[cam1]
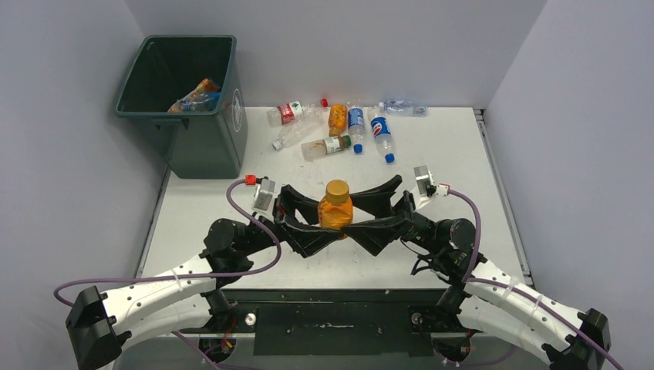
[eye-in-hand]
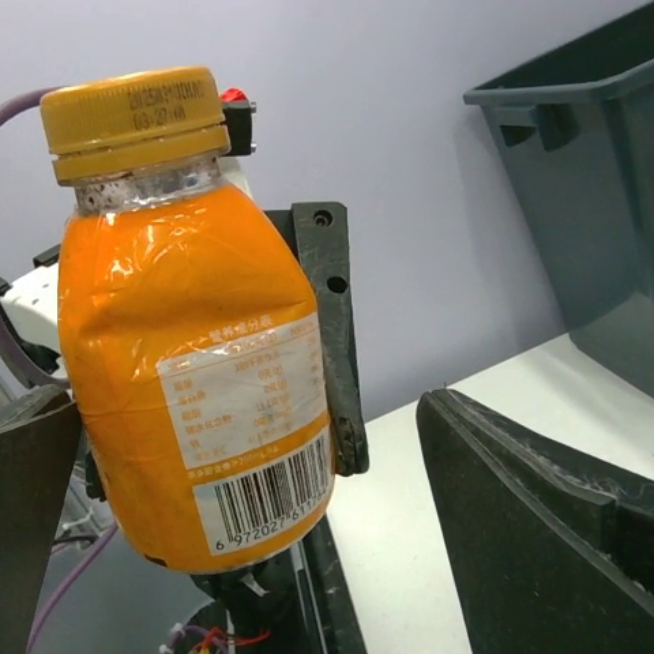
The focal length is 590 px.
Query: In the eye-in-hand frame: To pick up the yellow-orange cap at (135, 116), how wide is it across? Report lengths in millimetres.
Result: 19
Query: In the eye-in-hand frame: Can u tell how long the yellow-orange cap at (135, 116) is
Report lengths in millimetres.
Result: 38
